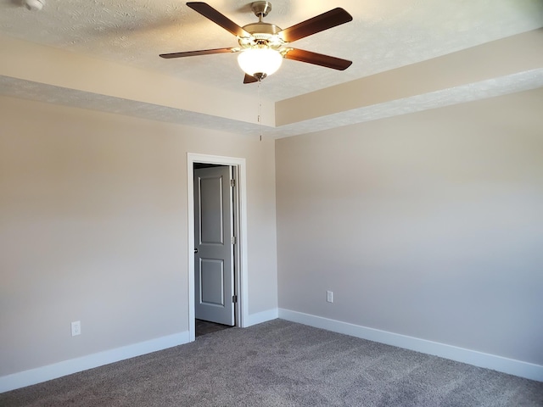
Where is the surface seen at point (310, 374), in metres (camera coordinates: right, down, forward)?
(0.33, 1.45, 3.32)

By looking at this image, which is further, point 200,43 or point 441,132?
point 441,132

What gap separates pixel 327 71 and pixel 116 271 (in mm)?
2672

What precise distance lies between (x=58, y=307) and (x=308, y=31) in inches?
117

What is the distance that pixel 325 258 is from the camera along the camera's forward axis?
4.65m

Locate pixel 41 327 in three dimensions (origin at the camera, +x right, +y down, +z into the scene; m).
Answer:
(-1.90, 1.02, 3.23)

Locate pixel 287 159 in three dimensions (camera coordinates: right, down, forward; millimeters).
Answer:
(203, -565, 5070)

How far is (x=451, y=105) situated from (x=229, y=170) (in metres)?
2.55

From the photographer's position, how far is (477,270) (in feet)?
11.3

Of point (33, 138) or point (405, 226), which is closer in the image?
point (33, 138)

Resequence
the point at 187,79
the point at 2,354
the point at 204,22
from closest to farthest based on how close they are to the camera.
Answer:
the point at 204,22
the point at 2,354
the point at 187,79

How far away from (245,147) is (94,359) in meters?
2.81

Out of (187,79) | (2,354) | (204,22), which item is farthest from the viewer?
(187,79)

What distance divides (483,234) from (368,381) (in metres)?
1.60

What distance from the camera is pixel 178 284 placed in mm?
4180

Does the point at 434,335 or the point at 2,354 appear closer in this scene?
the point at 2,354

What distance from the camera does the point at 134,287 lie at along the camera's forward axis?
3.82 meters

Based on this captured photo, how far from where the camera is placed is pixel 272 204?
5.17 metres

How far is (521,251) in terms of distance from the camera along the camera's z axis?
322cm

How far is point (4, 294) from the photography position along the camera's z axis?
10.1 feet

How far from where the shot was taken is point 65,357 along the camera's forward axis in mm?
3352

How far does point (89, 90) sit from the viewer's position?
3080mm

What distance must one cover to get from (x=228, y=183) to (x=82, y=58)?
7.27ft
